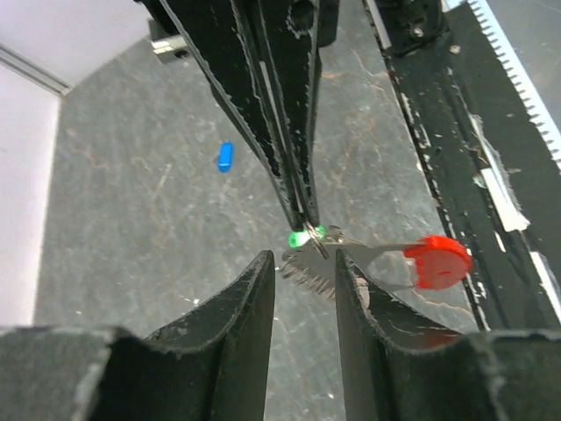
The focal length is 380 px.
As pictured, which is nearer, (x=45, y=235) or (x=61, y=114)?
(x=45, y=235)

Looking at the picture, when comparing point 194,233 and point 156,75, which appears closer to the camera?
point 194,233

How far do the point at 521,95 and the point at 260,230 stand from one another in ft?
1.107

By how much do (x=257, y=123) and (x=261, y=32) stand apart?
2.8 centimetres

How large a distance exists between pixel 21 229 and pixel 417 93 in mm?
757

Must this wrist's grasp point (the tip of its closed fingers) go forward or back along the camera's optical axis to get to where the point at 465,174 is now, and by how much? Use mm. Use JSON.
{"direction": "forward", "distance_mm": 236}

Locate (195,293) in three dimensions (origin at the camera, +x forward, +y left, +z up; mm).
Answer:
(523, 114, -112)

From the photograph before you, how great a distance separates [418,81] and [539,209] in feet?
0.674

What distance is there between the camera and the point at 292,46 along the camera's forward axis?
11.3 centimetres

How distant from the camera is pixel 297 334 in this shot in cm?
42.9

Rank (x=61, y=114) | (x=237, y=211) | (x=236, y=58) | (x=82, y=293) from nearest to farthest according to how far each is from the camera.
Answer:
(x=236, y=58) < (x=237, y=211) < (x=82, y=293) < (x=61, y=114)

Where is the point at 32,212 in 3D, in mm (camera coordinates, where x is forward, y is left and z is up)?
(790, 494, -4)

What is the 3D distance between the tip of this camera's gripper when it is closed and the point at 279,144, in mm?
46

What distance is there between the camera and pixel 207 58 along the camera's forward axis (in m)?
0.113

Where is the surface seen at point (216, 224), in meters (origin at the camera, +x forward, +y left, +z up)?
(0.543, 0.088, -0.020)

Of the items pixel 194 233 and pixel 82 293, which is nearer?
pixel 194 233

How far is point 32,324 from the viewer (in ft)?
2.271

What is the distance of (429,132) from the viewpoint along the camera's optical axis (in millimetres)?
421

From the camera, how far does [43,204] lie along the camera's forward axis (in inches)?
31.66

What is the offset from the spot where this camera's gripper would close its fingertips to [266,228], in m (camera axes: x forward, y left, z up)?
(0.347, 0.026, -0.004)

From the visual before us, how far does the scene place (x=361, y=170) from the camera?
45.1 centimetres

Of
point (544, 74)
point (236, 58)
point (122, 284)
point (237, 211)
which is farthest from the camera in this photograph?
point (122, 284)

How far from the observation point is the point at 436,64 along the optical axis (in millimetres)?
441

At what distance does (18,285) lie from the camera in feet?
2.372

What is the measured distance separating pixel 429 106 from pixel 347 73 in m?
0.131

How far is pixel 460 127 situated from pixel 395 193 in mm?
101

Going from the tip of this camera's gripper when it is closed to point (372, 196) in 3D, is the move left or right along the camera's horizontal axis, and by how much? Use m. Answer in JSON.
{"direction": "right", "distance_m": 0.098}
